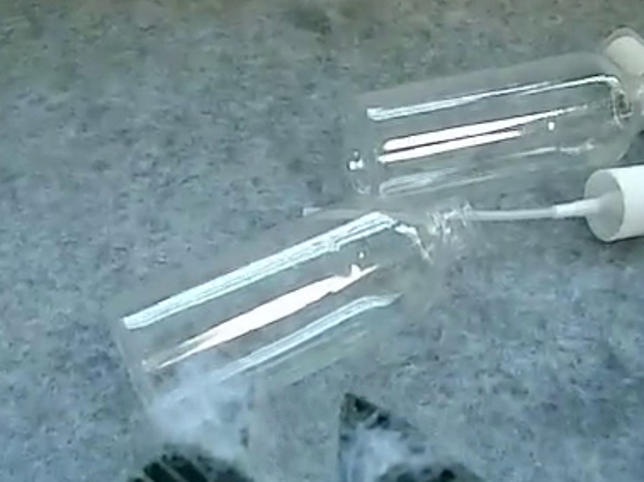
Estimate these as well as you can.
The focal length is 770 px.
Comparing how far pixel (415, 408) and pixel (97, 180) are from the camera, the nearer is pixel (415, 408).
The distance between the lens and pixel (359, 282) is 25.1 cm.
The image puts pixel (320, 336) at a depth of 23.7 cm.
